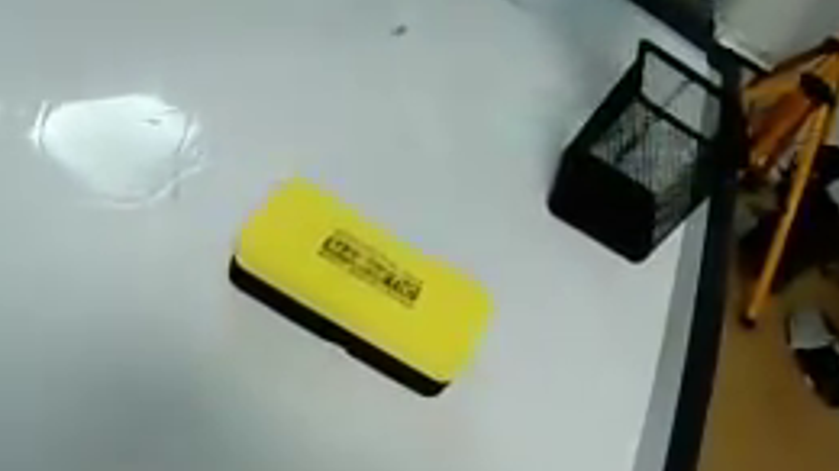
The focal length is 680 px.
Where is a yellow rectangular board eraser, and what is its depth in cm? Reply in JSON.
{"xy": [401, 308], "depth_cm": 28.0}
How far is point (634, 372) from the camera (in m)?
0.361
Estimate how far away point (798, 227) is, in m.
1.955
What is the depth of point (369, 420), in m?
0.277
